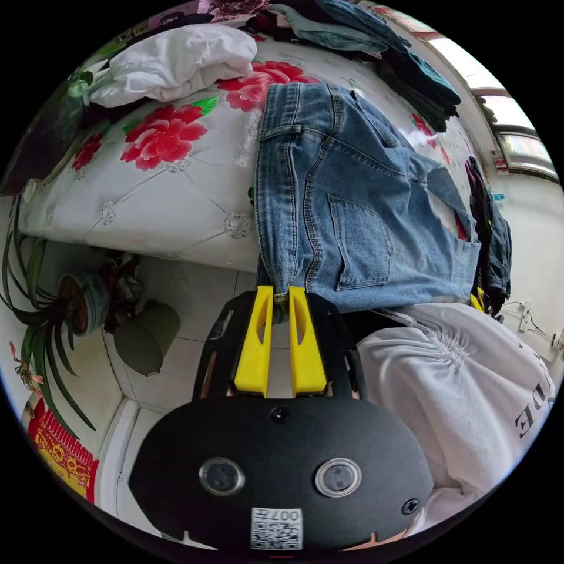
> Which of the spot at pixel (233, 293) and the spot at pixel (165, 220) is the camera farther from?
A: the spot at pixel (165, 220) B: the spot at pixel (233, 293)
B: the spot at pixel (233, 293)
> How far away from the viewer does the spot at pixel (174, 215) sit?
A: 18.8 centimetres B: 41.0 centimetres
A: 18.8 centimetres
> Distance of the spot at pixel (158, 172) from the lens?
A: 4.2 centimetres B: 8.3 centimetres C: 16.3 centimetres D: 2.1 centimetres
C: 16.3 centimetres
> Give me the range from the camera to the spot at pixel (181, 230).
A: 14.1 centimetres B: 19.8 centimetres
B: 19.8 centimetres
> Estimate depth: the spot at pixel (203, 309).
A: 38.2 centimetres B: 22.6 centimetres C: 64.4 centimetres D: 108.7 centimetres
D: 108.7 centimetres
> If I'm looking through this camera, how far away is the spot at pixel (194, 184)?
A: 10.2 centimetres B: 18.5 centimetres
B: 18.5 centimetres
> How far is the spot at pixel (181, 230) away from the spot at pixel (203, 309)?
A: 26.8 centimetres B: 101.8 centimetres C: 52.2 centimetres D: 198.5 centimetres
B: 101.8 centimetres
